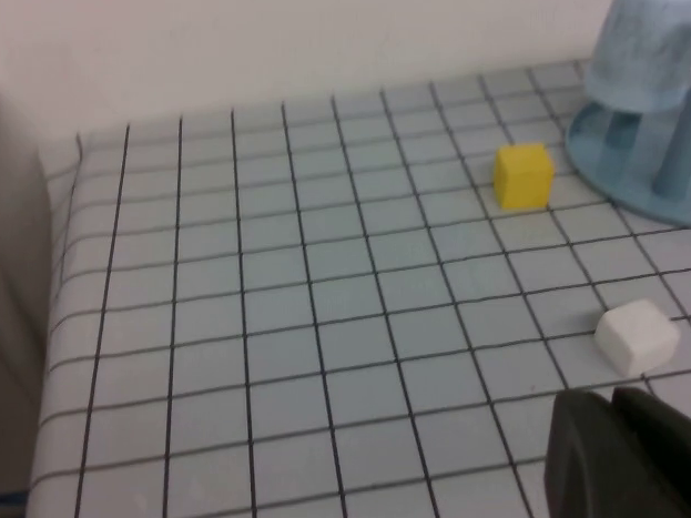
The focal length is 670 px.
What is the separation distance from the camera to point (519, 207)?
1.798 ft

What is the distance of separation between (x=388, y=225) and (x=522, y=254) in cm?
10.7

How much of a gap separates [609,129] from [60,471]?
500 millimetres

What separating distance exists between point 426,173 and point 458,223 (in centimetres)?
7.0

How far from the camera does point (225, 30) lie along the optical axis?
0.62 meters

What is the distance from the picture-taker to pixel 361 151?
62.0 cm

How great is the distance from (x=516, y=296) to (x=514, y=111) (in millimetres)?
243

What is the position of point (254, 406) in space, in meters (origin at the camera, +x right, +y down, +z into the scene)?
(-0.058, 0.094, 0.427)

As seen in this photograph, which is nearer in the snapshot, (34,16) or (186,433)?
(186,433)

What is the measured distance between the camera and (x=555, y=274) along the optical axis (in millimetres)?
496

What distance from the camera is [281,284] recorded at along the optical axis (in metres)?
0.50

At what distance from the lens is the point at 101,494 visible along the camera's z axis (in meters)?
0.39

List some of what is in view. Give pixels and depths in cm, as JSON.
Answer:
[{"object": "cup", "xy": [649, 49], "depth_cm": 50.6}]

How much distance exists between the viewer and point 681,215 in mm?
526

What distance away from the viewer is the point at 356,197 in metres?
0.57

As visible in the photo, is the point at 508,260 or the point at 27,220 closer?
the point at 508,260

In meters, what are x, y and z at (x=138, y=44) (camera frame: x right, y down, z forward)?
(-0.188, -0.194, 0.619)
